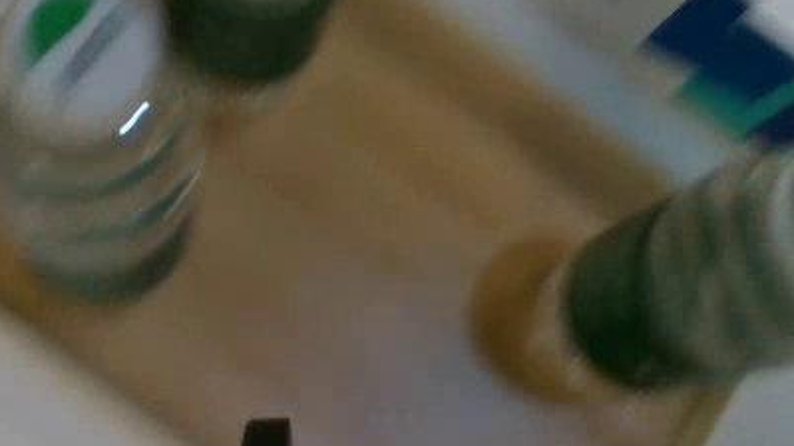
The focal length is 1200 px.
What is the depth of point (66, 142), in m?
0.267
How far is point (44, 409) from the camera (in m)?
0.408
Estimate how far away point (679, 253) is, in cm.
33.7
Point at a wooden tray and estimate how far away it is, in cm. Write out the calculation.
Location: (361, 204)
Edges: (200, 444), (488, 51)
Size in pixels = √((488 - 200)² + (444 - 51)²) = 487 px
Actual size ≈ 18.4 cm
Depth = focal length · actual size / size in pixels = 1200 · 18.4 / 487 = 45.3 cm
